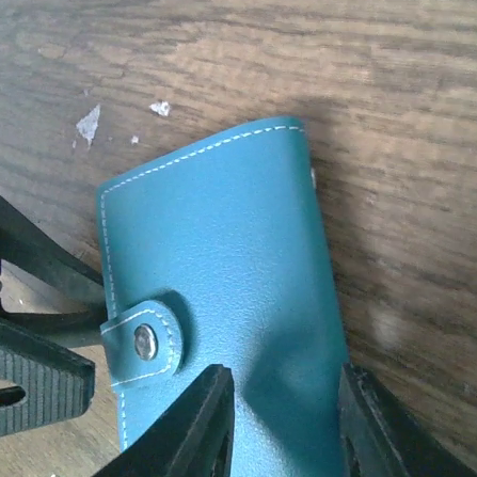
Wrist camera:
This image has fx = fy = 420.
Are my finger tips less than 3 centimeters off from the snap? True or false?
False.
